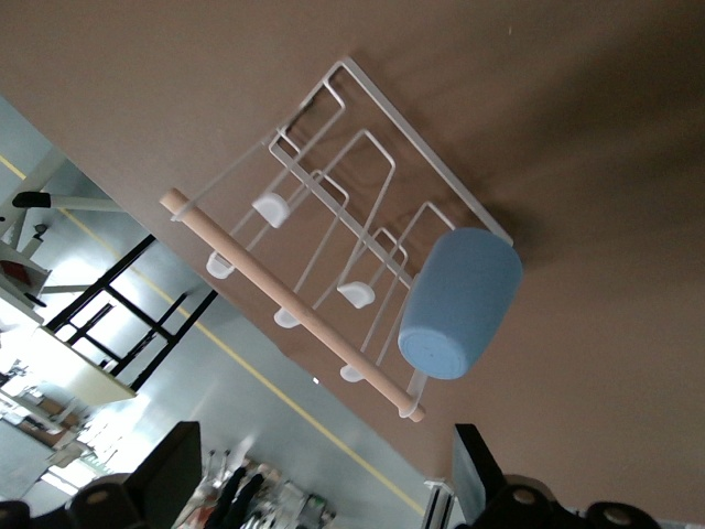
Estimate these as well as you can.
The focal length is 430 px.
Who is nearer to the camera, the spot at (560,114) or the spot at (79,47)?
the spot at (560,114)
Any idea how far the spot at (79,47) is from the light blue cup located at (459,303) in centimetres?
47.3 cm
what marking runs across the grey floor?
a straight yellow line
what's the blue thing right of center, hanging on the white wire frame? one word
Cup
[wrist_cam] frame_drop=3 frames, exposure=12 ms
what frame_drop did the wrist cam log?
The wrist cam logged a frame_drop of 3 frames.
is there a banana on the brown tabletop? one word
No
Distance of the light blue cup located at (459,303) from the lens in centimetres?
28.8 cm
What is the depth value of the spot at (285,69) in centimetres?
36.7 cm
